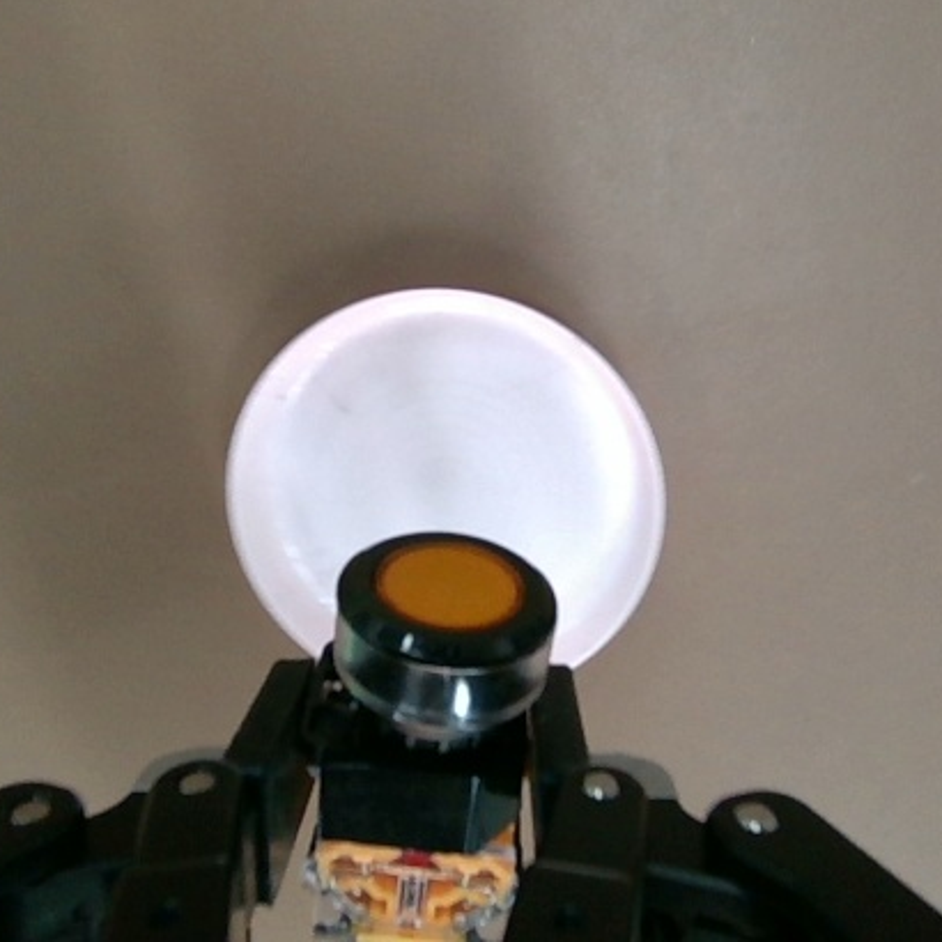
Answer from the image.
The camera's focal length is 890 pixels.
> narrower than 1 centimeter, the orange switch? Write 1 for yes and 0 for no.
0
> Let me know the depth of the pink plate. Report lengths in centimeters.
About 38.6 centimeters
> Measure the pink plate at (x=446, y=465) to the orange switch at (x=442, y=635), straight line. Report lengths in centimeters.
About 25.7 centimeters
